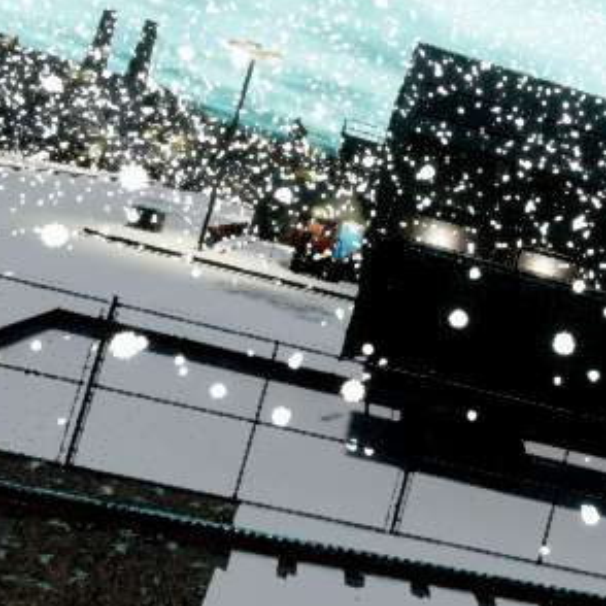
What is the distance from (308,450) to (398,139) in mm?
30538

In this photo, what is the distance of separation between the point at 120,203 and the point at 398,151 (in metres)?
23.1

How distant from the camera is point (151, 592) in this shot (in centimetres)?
700

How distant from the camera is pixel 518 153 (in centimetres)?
3938

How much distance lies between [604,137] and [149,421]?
36505 millimetres

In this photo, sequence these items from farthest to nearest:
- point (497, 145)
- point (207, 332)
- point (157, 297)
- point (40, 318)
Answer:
point (497, 145)
point (157, 297)
point (207, 332)
point (40, 318)

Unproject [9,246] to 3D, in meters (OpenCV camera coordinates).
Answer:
(-9.23, -2.14, 23.82)

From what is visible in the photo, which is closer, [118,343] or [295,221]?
[118,343]

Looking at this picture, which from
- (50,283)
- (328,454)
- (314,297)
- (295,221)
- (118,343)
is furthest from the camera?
(295,221)

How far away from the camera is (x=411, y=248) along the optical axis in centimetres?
1201

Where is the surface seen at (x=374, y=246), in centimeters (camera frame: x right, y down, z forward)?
(153, -124, 1369)

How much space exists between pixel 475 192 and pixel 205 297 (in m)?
22.9

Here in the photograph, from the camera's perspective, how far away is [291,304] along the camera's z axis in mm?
25901

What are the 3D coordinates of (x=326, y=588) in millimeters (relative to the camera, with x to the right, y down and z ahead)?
(342, 2862, 7506)

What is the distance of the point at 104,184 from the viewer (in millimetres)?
66659

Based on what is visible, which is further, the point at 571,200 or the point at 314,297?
the point at 571,200

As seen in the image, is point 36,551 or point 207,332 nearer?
point 36,551

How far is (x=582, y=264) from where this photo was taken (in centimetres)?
3824

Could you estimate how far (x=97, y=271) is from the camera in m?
23.2

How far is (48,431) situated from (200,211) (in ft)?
182

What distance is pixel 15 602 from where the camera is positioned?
657cm

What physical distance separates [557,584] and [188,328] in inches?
430

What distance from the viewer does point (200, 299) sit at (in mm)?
22545
